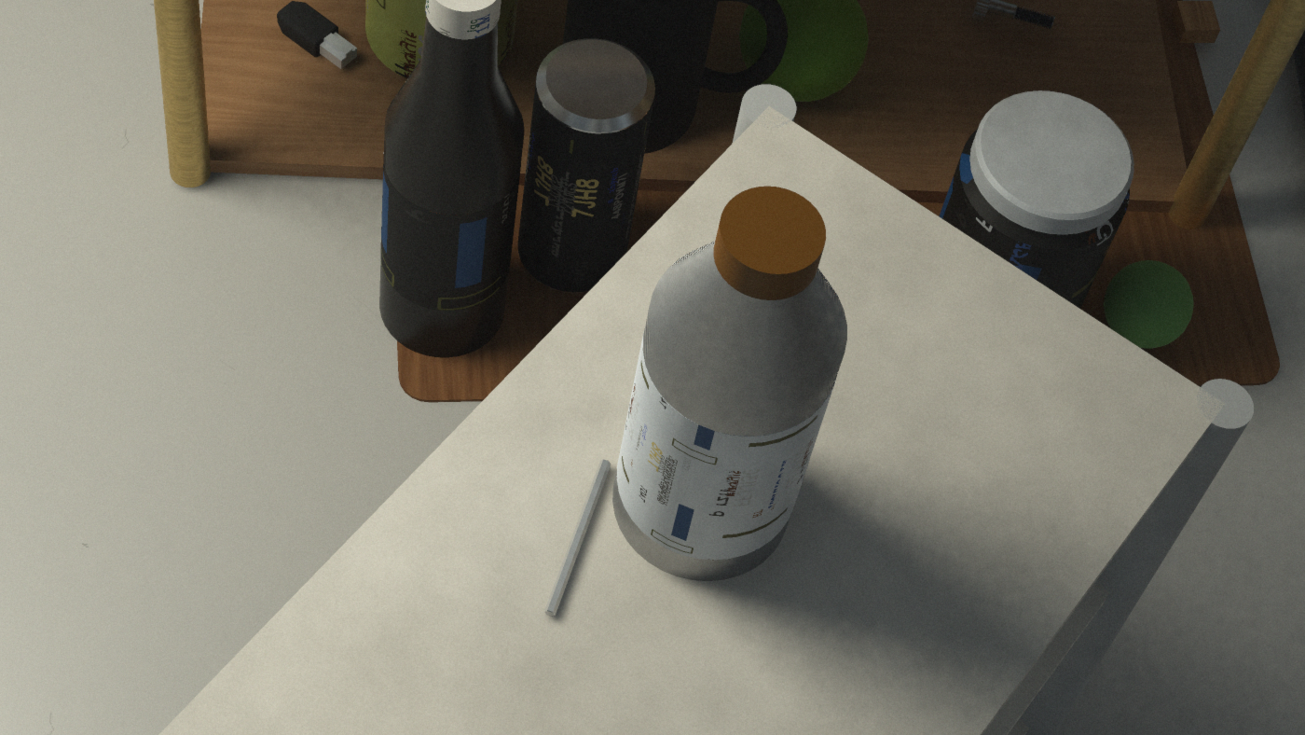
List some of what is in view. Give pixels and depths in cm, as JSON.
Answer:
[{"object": "plug", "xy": [315, 34], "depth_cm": 120.6}]

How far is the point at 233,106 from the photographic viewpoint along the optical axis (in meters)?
1.191

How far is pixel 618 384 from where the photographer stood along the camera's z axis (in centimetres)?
82.3

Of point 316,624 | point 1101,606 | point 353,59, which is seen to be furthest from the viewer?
point 353,59

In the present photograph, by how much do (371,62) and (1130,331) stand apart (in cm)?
39.9

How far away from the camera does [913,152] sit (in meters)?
1.224

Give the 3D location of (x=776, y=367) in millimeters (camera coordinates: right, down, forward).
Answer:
(35, 0, 690)

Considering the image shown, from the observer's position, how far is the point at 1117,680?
1090 mm

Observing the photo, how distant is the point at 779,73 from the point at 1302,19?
25.4 centimetres

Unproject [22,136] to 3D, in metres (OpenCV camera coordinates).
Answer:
(-0.308, -0.113, 1.182)

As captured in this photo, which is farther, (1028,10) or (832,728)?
(1028,10)

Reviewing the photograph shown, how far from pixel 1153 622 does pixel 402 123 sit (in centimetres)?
41.1

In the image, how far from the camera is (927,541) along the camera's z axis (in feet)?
2.638

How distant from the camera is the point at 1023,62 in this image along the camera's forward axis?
1.265 m

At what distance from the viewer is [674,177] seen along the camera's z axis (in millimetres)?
1199

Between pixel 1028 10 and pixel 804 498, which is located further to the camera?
pixel 1028 10

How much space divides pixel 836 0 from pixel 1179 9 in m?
0.217

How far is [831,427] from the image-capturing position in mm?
824
